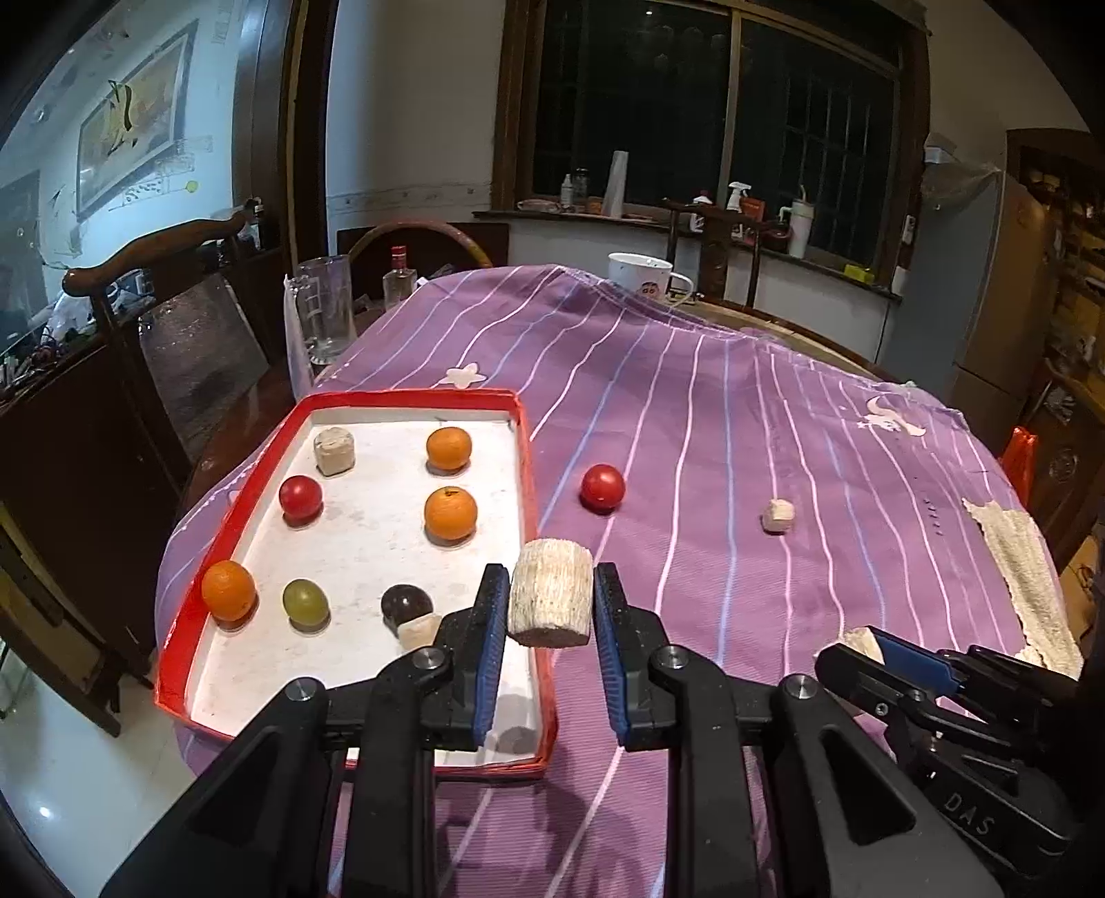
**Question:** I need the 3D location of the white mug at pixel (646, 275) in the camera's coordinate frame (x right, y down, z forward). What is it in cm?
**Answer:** (14.3, -28.5, 58.0)

